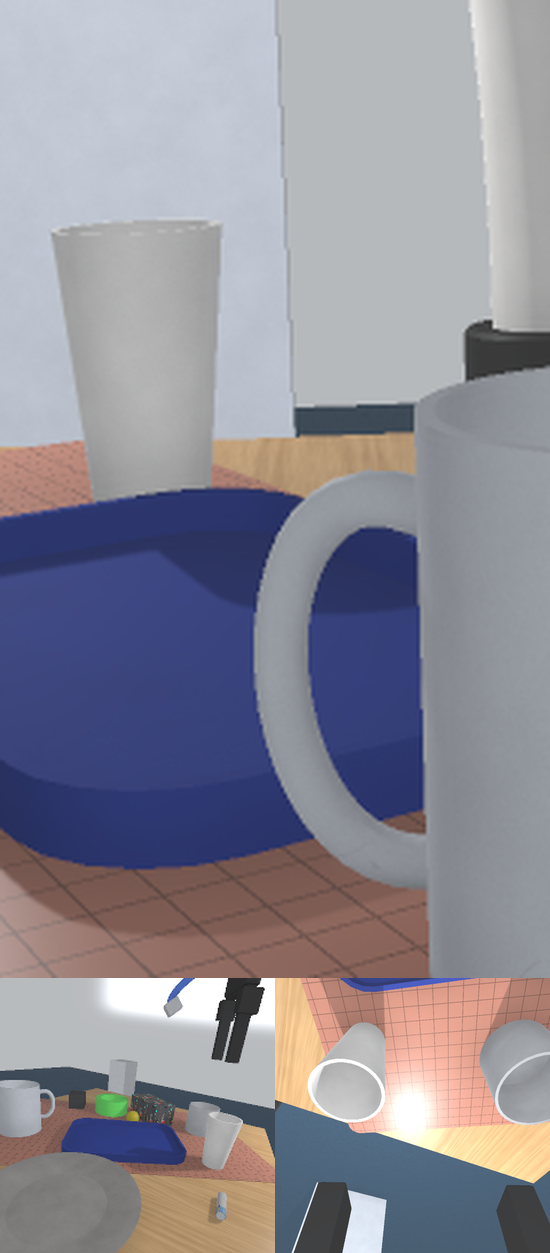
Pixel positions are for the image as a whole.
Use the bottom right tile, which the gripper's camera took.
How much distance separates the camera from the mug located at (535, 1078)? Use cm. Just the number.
32.3
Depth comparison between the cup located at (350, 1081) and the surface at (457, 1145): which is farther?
surface at (457, 1145)
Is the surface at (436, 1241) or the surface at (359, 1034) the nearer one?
surface at (359, 1034)
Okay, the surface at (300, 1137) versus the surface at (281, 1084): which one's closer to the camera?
surface at (281, 1084)
